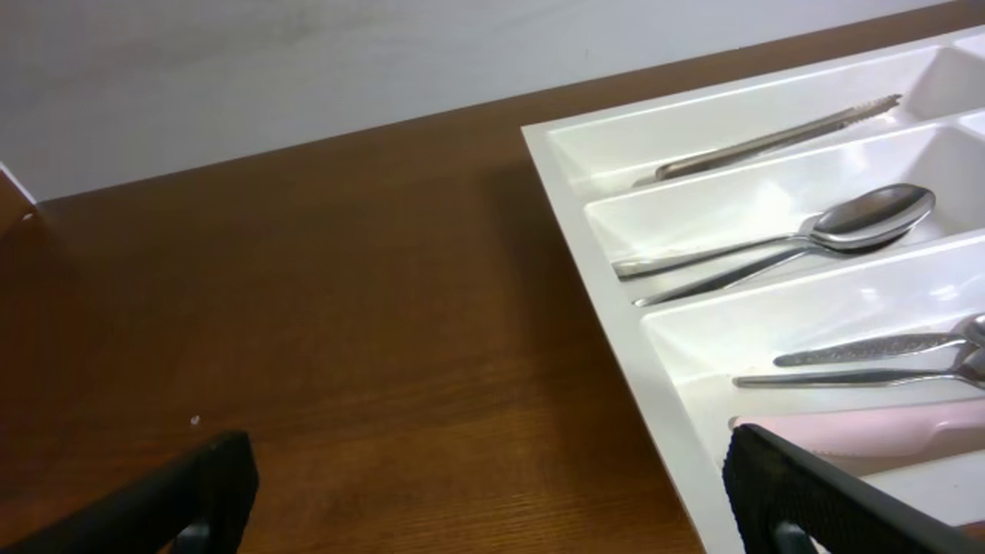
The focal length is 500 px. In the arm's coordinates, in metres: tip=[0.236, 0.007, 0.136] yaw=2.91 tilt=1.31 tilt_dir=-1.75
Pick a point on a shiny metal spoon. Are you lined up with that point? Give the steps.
Shiny metal spoon: at (914, 343)
Spot straight below the gripper: below the image
Gap right in the image ≈ 0.196 m
Gap up in the image ≈ 0.122 m
Image right, in the arm's axes = (cos(yaw), sin(yaw)) = (cos(2.91), sin(2.91)) = (-0.973, 0.230)
Image up, in the arm's axes = (-sin(yaw), cos(yaw)) = (-0.230, -0.973)
Move = gap right × image right + gap up × image up = 0.196 × (-0.973, 0.230) + 0.122 × (-0.230, -0.973) = (-0.219, -0.074) m
Goal = tip + move = (0.236, 0.007) + (-0.219, -0.074) = (0.017, -0.067) m
Distance to move = √((-0.219)² + (-0.074)²) = 0.231 m
Lined up (within 0.02 m)? 0.231 ≥ 0.02, so no
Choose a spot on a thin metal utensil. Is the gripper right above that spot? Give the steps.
Thin metal utensil: at (788, 137)
Spot straight below the gripper: below the image
Gap right in the image ≈ 0.219 m
Gap up in the image ≈ 0.333 m
Image right, in the arm's axes = (cos(yaw), sin(yaw)) = (cos(2.91), sin(2.91)) = (-0.973, 0.230)
Image up, in the arm's axes = (-sin(yaw), cos(yaw)) = (-0.230, -0.973)
Move = gap right × image right + gap up × image up = 0.219 × (-0.973, 0.230) + 0.333 × (-0.230, -0.973) = (-0.290, -0.274) m
Goal = tip + move = (0.236, 0.007) + (-0.290, -0.274) = (-0.054, -0.267) m
Distance to move = √((-0.290)² + (-0.274)²) = 0.399 m
Lined up (within 0.02 m)? 0.399 ≥ 0.02, so no
